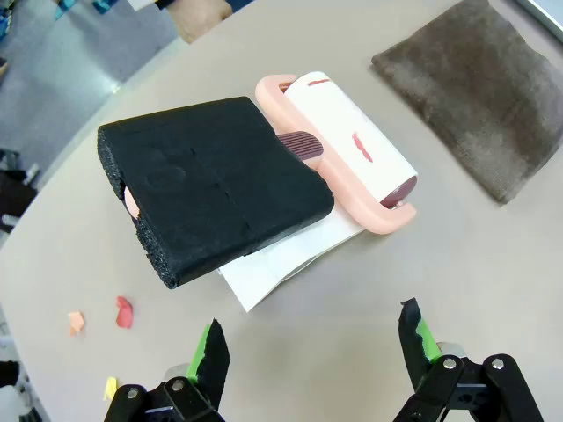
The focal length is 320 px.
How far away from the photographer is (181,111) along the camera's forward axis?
14.4cm

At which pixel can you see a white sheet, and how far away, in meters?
[282, 263], 0.160 meters

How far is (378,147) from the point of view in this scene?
187 millimetres

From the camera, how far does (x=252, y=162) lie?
14.3 cm

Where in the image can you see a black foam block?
[220, 185]

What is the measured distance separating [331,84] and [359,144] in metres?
0.050

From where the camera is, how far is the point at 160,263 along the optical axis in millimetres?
110

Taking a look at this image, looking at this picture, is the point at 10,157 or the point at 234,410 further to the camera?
the point at 10,157

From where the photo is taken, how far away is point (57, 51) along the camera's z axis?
1307 millimetres

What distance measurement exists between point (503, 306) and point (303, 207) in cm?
19.4

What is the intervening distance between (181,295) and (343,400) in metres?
0.158

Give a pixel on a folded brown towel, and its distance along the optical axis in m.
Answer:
[479,89], 0.227 m

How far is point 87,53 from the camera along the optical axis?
128.6cm

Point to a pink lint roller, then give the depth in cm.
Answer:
(347, 149), 18.9 cm

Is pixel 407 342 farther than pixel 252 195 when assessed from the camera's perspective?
No

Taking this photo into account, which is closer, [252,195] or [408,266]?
[252,195]

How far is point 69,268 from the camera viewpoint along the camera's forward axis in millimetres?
284

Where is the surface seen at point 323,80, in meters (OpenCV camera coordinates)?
(0.028, -0.093, 0.204)

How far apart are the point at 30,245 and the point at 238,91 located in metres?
0.309

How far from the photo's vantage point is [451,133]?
0.228 m

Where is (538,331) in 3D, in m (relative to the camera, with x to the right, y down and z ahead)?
(0.215, 0.097, 0.192)
